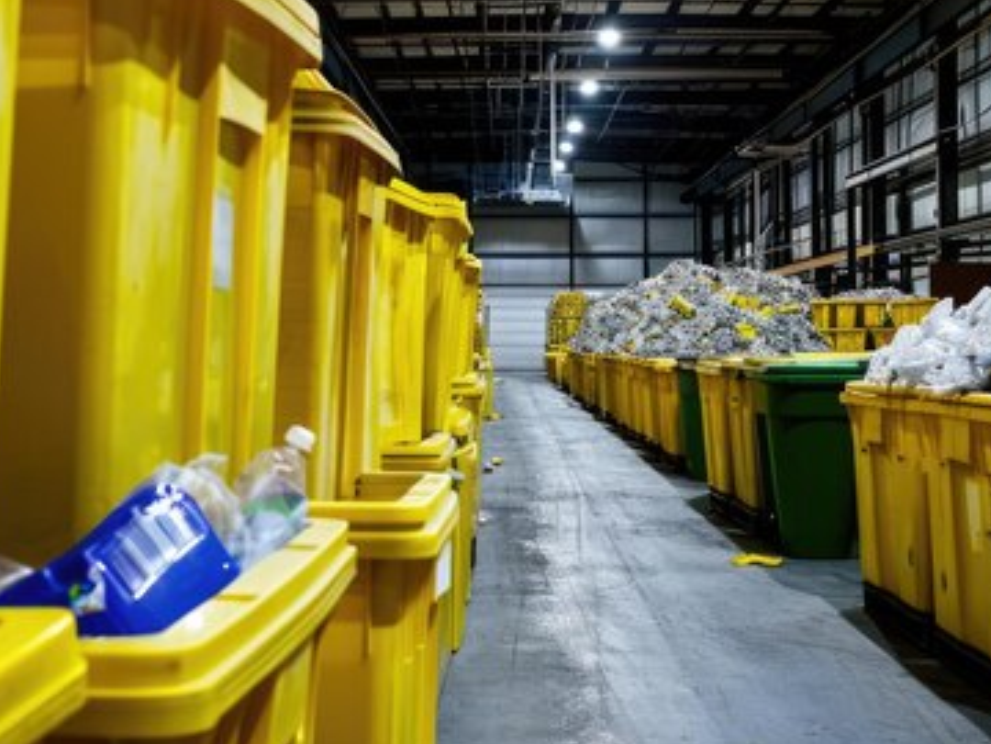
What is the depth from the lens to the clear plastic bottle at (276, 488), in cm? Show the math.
Edges: (305, 427), (244, 568)
True span across the view ≈ 20.3 cm
Apparent span = √((305 - 244)² + (568 - 427)²) = 154 px
Focal length ≈ 1040 px
Depth = focal length · true span / apparent span = 1040 · 20.3 / 154 = 137.1 cm
